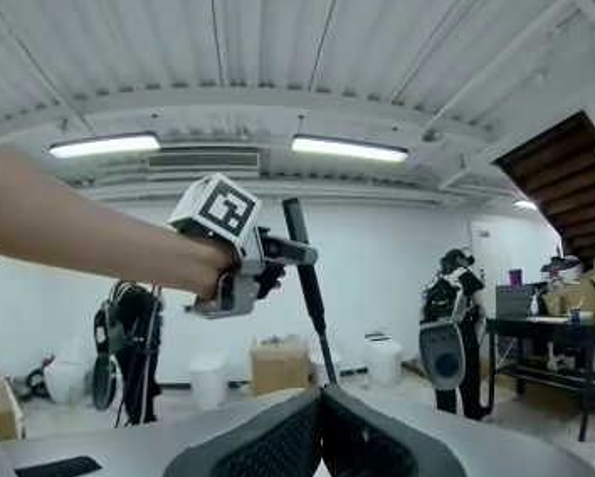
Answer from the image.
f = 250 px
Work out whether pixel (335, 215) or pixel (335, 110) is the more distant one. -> Pixel (335, 215)
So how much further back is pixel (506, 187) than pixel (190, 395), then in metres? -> 0.75 m
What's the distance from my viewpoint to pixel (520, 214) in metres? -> 4.21 m
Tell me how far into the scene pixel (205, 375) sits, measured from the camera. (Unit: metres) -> 2.27 m
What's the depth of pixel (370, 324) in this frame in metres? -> 3.34 m
